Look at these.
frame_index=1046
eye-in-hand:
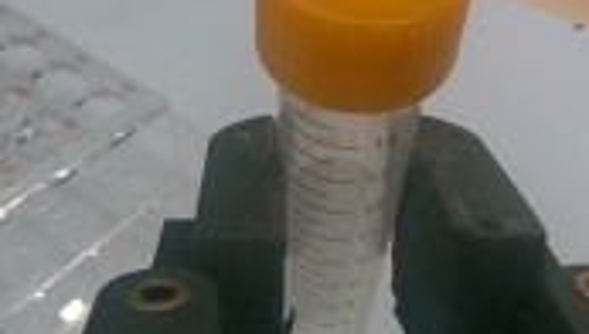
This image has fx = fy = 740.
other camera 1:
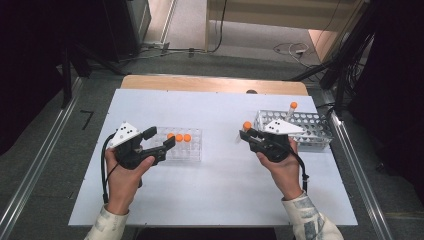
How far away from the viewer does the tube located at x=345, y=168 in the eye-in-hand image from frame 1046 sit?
0.075 metres
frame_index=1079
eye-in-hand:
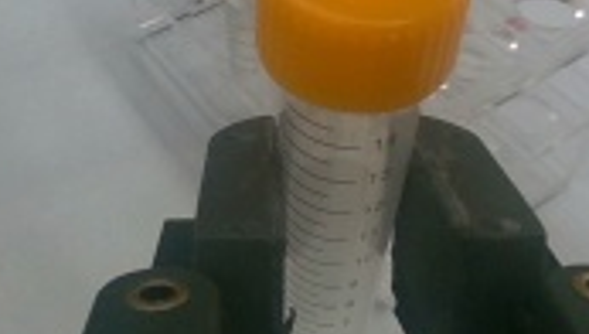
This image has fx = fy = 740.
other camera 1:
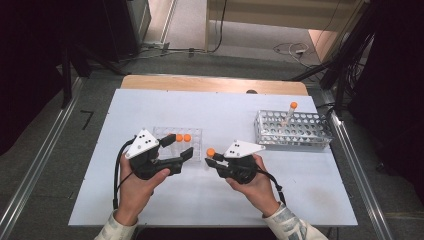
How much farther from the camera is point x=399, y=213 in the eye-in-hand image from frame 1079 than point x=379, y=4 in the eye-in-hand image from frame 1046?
0.023 metres
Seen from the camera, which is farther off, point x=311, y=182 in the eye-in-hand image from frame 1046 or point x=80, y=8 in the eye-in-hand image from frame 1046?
Point x=80, y=8 in the eye-in-hand image from frame 1046
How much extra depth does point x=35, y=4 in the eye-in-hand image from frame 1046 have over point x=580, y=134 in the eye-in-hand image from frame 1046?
0.085 metres
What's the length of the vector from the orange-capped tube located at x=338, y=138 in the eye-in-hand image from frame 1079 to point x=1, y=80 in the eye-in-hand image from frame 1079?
0.243 metres
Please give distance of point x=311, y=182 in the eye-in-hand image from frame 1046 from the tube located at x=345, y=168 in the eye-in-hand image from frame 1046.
0.005 metres
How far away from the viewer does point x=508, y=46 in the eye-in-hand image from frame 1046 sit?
0.372 metres
